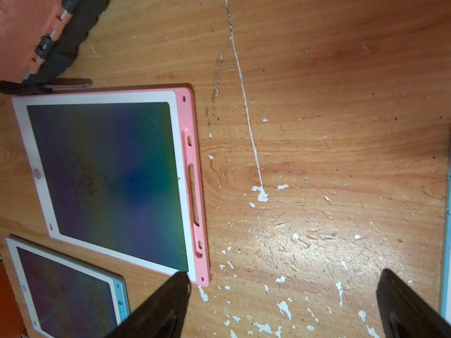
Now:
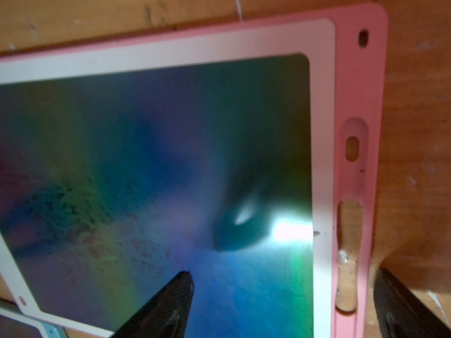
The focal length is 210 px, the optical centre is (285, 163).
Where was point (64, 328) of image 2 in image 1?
[126, 284]
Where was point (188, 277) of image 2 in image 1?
on the gripper
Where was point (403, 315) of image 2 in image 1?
on the gripper
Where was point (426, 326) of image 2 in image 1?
on the gripper
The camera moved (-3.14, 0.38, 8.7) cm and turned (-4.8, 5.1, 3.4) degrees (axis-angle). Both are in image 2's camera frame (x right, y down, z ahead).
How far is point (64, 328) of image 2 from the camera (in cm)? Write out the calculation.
In image 1: (126, 284)
Lens distortion: small, but non-square pixels can throw off triangulation
Estimated depth ≈ 18.8 cm
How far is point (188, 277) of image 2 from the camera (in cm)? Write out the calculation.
In image 1: it moves with the camera, so can't triangulate
Estimated depth ≈ 9.2 cm
